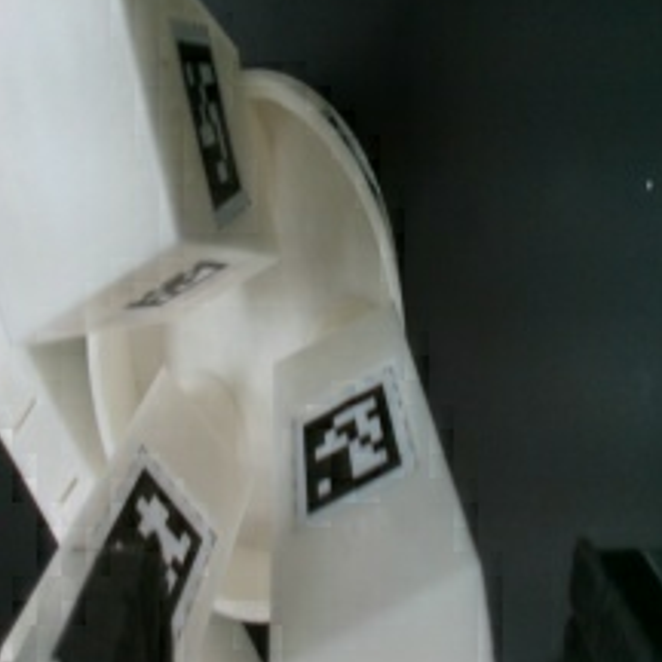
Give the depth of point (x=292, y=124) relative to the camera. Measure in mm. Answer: ~157 mm
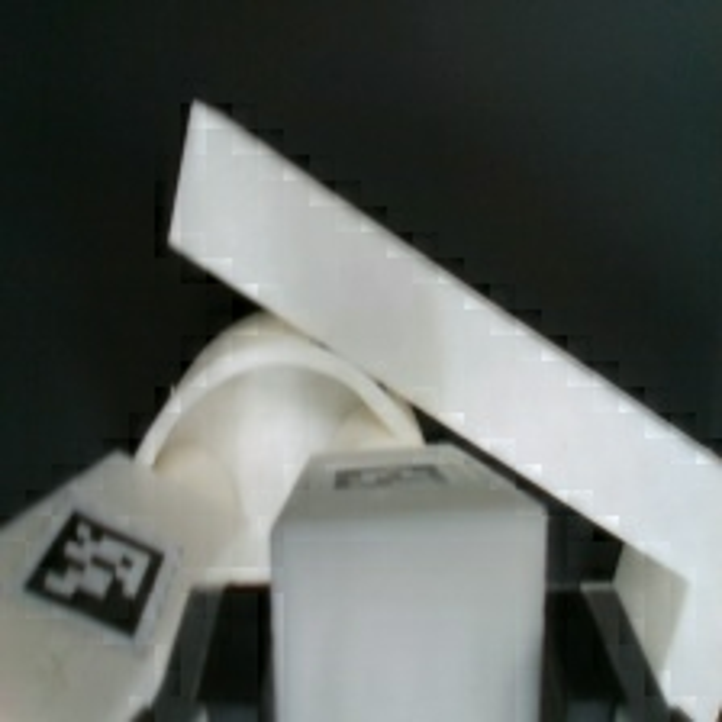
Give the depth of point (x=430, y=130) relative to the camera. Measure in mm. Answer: ~158 mm
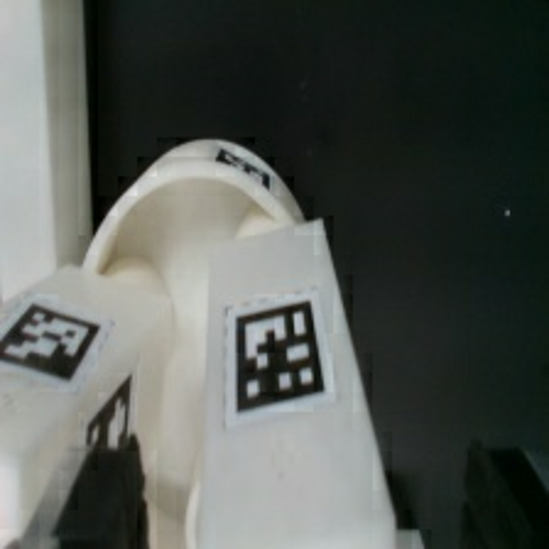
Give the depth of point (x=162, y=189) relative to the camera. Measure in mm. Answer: ~139 mm
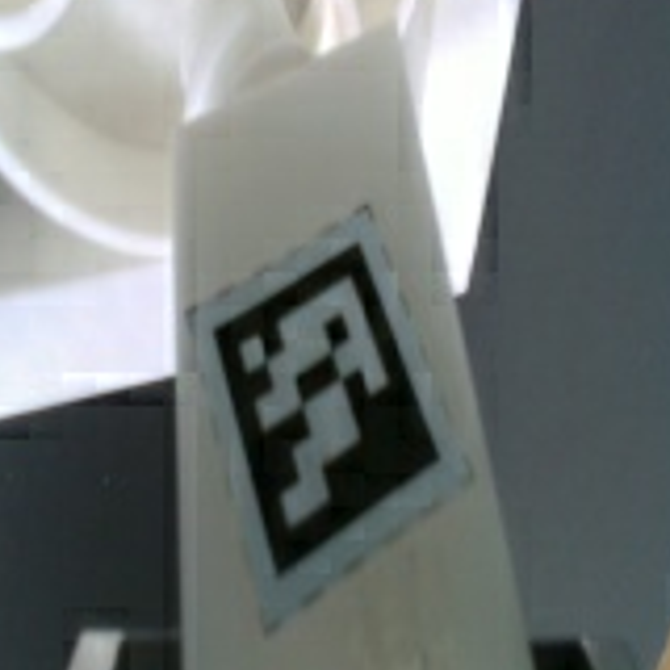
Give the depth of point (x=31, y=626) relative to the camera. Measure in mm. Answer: ~227 mm
